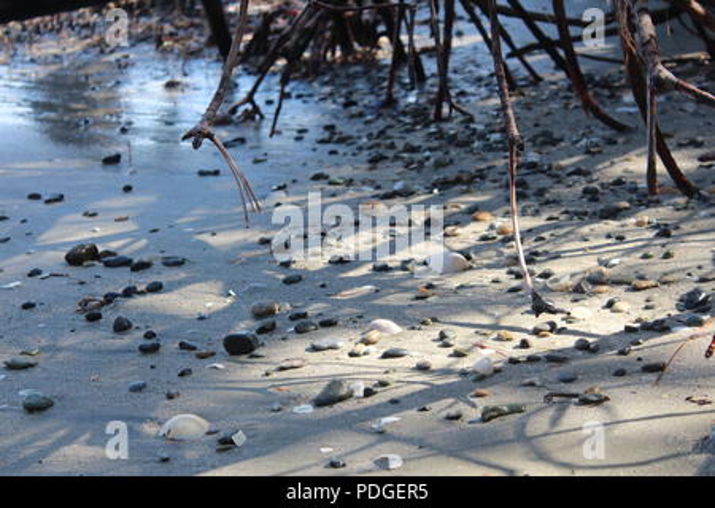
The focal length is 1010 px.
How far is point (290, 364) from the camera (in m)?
2.667
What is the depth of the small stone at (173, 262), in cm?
363.9
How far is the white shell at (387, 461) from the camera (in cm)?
201.4
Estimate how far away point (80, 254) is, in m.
3.719
